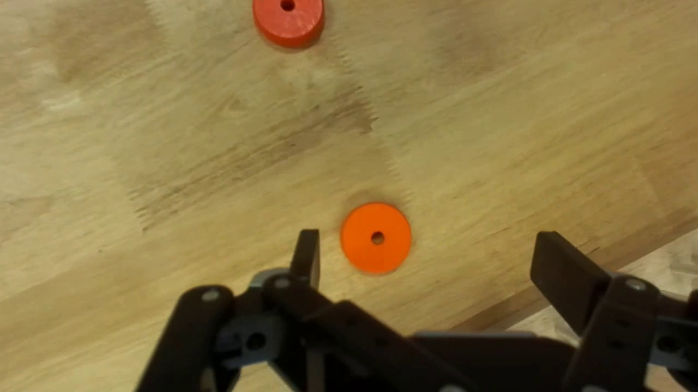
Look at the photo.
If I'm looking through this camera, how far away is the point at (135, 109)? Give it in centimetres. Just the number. 20.7
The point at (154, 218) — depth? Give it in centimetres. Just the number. 20.6
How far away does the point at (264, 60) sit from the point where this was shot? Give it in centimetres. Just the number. 21.3
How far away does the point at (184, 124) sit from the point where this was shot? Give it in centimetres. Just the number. 20.8
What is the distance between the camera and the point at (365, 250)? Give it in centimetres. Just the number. 20.6
